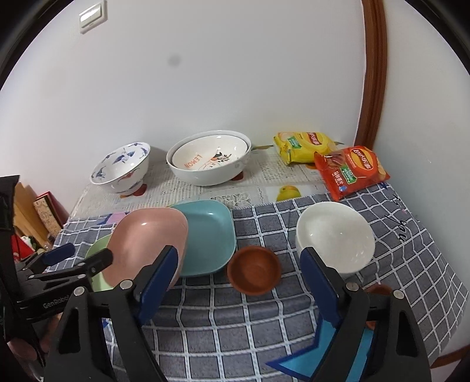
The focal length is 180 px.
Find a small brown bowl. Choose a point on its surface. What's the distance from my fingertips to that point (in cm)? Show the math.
Where the fingertips would meet: pixel (240, 250), depth ≈ 12.9 cm
Small brown bowl: pixel (254, 270), depth ≈ 24.6 cm
Forward = object depth - fingertip depth = 24.6 - 12.9 = 11.7 cm
Right of the fingertips ≈ 2.1 cm
Down from the fingertips ≈ 6.4 cm
Straight-line distance = sqrt(forward^2 + right^2 + down^2) = sqrt(11.7^2 + 2.1^2 + 6.4^2) = 13.5 cm
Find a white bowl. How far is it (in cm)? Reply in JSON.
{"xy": [335, 235], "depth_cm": 25.5}
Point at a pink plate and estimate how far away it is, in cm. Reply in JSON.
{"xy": [147, 238], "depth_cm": 26.2}
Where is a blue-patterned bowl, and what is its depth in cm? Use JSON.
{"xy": [122, 167], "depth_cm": 44.5}
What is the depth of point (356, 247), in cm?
22.4
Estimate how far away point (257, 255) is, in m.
0.249
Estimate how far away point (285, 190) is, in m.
0.363
